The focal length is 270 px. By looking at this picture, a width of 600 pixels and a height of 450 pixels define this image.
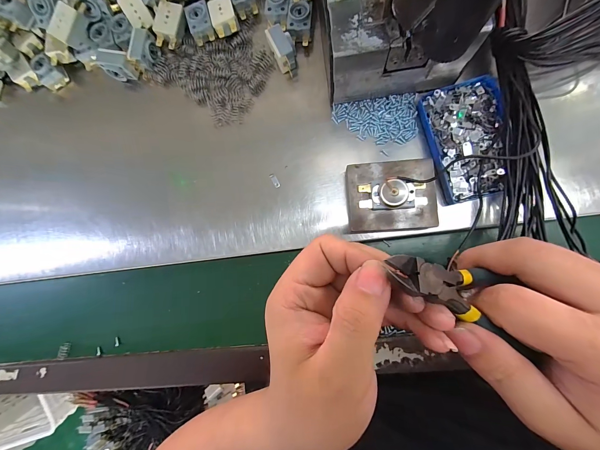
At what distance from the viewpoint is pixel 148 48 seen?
0.309m

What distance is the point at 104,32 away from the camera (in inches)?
12.67

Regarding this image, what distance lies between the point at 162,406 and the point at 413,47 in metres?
0.866

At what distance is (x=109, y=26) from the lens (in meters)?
0.321

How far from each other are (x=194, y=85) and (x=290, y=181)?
160 millimetres

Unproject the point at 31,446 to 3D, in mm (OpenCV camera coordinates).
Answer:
(-1255, 1034, 1257)

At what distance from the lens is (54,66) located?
1.080 ft

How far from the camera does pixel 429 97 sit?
0.269m

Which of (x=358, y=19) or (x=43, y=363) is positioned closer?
(x=358, y=19)

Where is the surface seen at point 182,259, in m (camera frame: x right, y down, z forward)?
(-0.132, 0.039, 0.302)

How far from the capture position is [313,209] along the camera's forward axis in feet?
0.936

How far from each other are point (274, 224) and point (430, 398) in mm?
221

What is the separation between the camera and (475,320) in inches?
5.10

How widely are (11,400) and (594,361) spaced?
5.446ft

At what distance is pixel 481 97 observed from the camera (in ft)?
0.851

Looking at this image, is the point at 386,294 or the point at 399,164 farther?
the point at 399,164

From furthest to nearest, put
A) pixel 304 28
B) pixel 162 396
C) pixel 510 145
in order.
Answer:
pixel 162 396
pixel 304 28
pixel 510 145

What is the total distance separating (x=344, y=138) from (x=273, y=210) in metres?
0.107

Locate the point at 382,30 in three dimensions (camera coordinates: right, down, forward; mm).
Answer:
(65, -153, 212)

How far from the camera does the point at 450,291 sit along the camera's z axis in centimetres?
12.8

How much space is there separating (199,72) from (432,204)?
0.956 ft

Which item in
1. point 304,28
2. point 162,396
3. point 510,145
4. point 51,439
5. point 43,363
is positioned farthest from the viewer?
point 51,439
